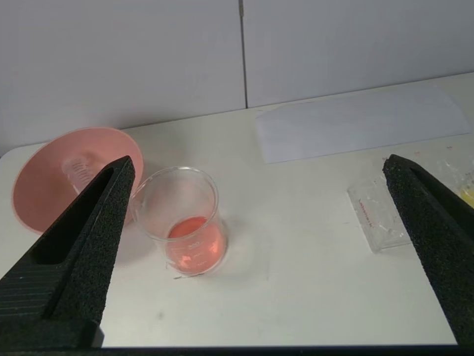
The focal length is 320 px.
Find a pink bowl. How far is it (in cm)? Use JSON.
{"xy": [43, 193], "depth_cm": 39.1}
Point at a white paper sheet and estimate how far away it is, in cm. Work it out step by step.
Location: (405, 114)
Endpoints: (259, 136), (456, 106)
Span in pixels = sqrt((456 - 259)^2 + (136 - 106)^2) = 199 px
Real span: about 30.1 cm
Distance from the camera = focal length * real span / span in pixels = 320 * 30.1 / 199 = 48.4 cm
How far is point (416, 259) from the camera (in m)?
0.355
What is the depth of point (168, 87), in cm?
45.1
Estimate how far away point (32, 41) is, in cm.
36.5
